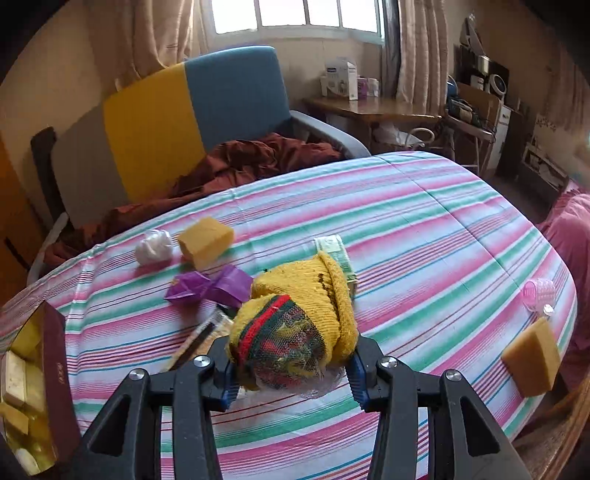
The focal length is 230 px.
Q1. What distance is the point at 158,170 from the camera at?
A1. 748 mm or so.

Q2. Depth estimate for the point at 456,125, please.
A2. The point at 456,125 sits about 1004 mm away.

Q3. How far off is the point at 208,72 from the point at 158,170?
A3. About 445 mm apart.

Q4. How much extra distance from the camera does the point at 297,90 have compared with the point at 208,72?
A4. It's 394 mm deeper.

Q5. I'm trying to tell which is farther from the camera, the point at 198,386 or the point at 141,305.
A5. the point at 141,305

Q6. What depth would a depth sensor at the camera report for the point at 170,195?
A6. The point at 170,195 sits about 521 mm away.

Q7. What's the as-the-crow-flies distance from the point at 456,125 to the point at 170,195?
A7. It's about 1639 mm.

